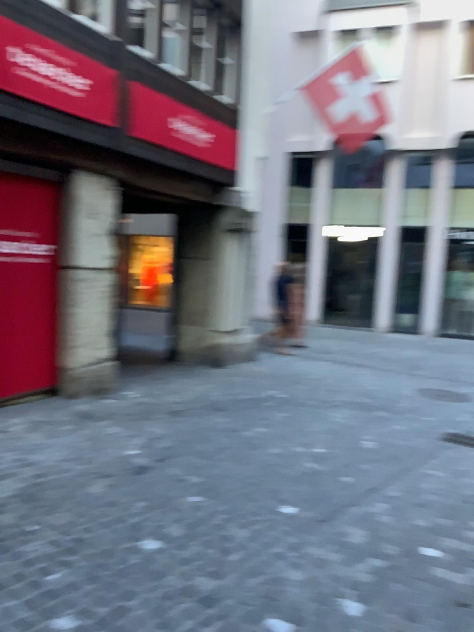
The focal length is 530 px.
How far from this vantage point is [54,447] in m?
3.91

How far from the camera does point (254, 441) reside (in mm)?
4520

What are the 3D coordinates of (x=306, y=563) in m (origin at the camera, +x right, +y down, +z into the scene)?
(0.35, 1.25, 2.61)

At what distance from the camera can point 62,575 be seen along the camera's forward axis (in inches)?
91.0

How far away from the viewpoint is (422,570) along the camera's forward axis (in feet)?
8.62

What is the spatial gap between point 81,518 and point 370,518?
1.68 m

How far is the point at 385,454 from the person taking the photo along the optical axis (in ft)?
14.8

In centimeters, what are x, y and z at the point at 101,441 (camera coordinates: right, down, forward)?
(-105, 103, 411)

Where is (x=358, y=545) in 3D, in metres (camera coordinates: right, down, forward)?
(0.65, 1.27, 2.84)

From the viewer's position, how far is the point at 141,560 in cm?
248

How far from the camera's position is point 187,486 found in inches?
134

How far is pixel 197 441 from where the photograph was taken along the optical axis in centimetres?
436

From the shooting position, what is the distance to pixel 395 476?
4.00 meters

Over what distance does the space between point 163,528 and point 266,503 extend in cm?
74
